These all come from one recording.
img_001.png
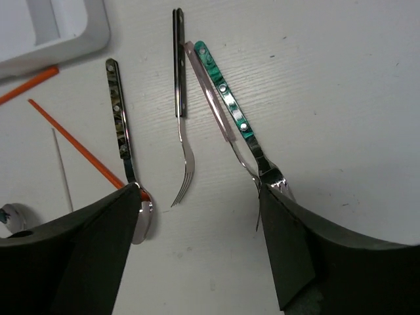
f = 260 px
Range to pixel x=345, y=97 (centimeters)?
About 25.9 cm
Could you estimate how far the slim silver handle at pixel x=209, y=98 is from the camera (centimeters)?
About 28.1 cm
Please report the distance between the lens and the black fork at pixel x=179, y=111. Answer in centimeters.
About 28.2 cm
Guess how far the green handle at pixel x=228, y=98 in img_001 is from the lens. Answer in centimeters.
About 27.4 cm
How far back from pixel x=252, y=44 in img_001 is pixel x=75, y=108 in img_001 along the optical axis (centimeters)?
About 4.2 cm
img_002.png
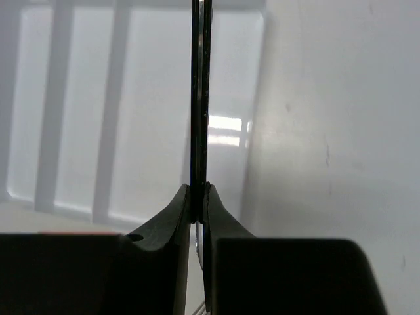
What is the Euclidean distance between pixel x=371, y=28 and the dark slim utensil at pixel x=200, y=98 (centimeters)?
About 24.9 cm
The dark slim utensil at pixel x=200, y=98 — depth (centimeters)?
About 11.4 cm
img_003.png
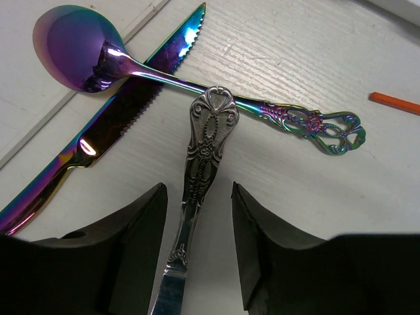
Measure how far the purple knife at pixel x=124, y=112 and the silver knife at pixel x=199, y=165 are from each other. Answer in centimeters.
About 5.6 cm
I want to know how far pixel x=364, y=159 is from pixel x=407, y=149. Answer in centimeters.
About 2.5 cm
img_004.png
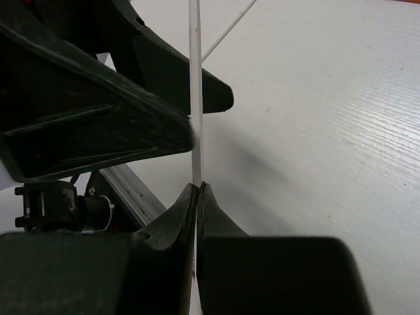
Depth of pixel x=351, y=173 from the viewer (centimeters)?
About 25.5 cm
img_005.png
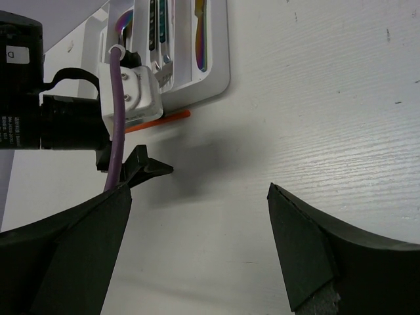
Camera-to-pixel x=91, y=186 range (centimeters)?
About 48.0 cm
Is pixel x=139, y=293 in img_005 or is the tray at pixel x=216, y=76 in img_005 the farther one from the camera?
Pixel x=139, y=293 in img_005
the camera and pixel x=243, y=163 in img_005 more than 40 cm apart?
No
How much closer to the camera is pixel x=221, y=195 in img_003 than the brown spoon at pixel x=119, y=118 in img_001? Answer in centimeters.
13.1 cm
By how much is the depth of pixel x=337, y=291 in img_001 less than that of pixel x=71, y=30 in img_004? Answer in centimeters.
8.3 cm
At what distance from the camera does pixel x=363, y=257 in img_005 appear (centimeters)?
About 5.8 cm
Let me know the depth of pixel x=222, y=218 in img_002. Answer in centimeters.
About 9.3 cm
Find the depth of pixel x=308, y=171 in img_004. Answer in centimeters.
About 28.1 cm
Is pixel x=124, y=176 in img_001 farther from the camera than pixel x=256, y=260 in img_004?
Yes
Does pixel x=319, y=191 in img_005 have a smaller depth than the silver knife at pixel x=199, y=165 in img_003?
No
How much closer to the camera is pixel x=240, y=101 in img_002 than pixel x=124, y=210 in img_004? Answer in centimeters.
17.9 cm
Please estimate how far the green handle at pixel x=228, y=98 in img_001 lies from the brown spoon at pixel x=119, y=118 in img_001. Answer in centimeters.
About 12.6 cm
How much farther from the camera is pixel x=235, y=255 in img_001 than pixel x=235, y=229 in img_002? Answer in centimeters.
21.3 cm
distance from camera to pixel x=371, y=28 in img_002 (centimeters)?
About 26.0 cm
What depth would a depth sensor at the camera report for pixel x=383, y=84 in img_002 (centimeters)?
About 26.0 cm
